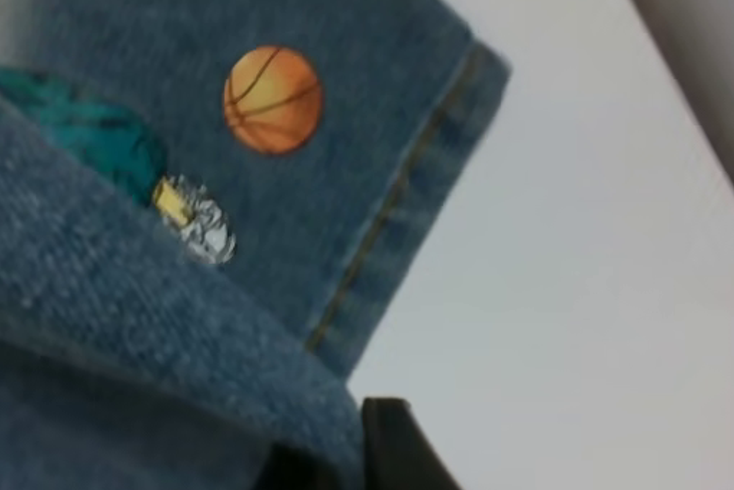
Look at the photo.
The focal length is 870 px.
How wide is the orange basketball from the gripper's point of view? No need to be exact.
3 centimeters, roughly.
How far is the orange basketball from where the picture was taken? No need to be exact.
Its depth is about 24 centimeters.
